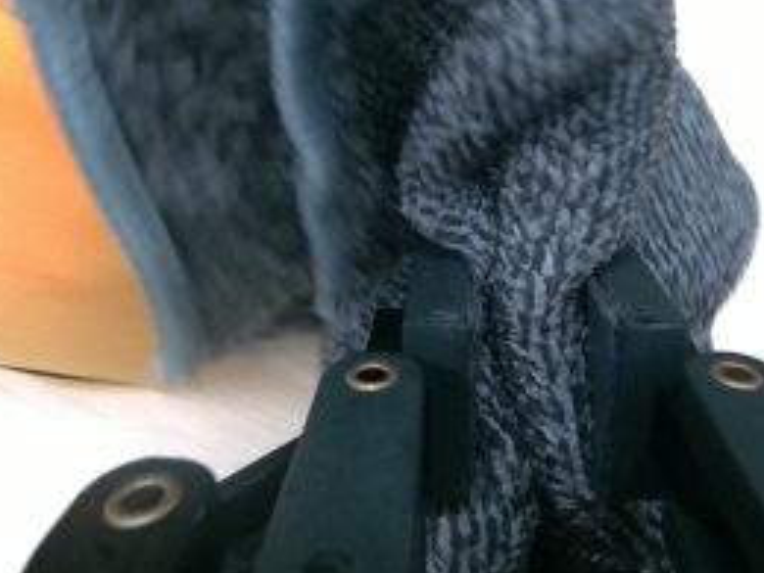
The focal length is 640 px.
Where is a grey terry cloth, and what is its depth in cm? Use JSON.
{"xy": [359, 60], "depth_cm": 8.1}
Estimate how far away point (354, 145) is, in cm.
8.6
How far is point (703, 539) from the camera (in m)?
0.065
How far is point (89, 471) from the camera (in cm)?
17.6
